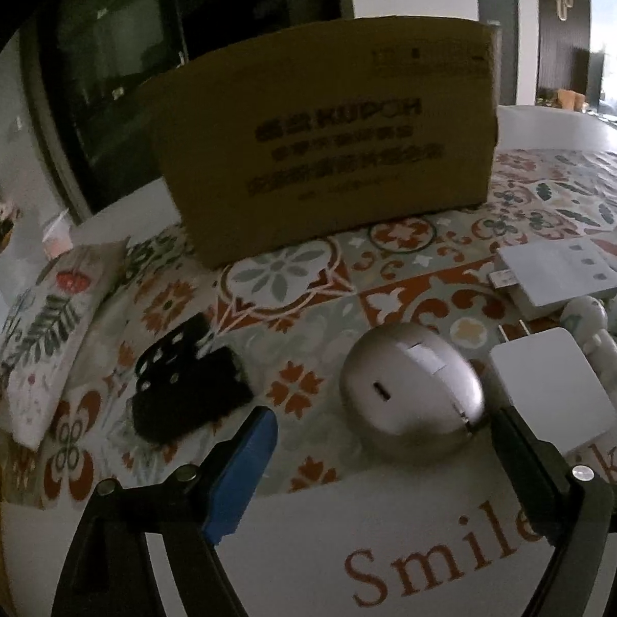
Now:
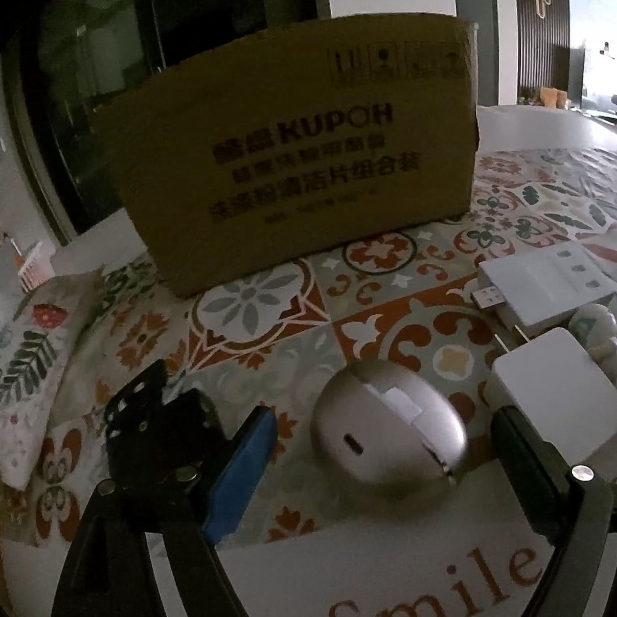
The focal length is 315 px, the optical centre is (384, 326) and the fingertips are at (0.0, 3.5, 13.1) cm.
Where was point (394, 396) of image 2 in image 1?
[419, 351]
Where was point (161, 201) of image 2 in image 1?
[201, 172]
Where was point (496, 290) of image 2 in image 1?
[510, 273]
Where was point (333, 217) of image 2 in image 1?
[359, 200]
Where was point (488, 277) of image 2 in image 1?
[504, 261]
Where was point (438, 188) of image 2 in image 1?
[458, 179]
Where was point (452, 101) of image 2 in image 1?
[476, 100]
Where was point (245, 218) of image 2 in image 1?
[280, 193]
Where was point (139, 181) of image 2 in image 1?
[180, 154]
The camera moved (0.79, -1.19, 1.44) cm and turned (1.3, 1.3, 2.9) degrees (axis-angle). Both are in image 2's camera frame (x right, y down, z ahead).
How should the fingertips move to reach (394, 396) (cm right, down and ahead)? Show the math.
Match in image 1: (419, 351)
Lens distortion: small
With the camera's turn undone = (419, 351) rotated by (-1.3, -1.3, -2.9) degrees = (413, 357)
Parallax in y = 357 − 396 = -39 px
Pixels from centre = 357 − 326 = 31 px
Depth = (focal length × move down − pixels from centre × move ahead) ÷ parallax = (315 × (-1.19) − 31 × 1.44) ÷ (-39) = (-374.85 − 44.64) ÷ (-39) = -419.49 ÷ (-39) = 10.8 cm
Right of the camera = (x − centre x) × depth ÷ focal length = (394 − 384) × 10.8 ÷ 315 = 0.3 cm
Down from the camera = (y − centre y) × depth ÷ focal length = (396 − 326) × 10.8 ÷ 315 = 2.4 cm
From the fingertips = (right, down, depth) − fingertips = (0.3, 2.4, 10.8) − (0.0, 3.5, 13.1) = (0.3, -1.1, -2.3) cm
Would the fingertips close on that exact spot? maybe
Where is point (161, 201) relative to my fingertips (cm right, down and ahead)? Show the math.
Match in image 1: (201, 172)
Lens distortion: too large to triangulate
Depth ≈ 13.6 cm
Right of the camera ≈ -12.7 cm
Down from the camera ≈ -7.1 cm
From the fingertips = (right, down, depth) − fingertips = (-12.7, -7.1, 13.6) − (0.0, 3.5, 13.1) = (-12.7, -10.6, 0.5) cm
Would the fingertips close on that exact spot? no
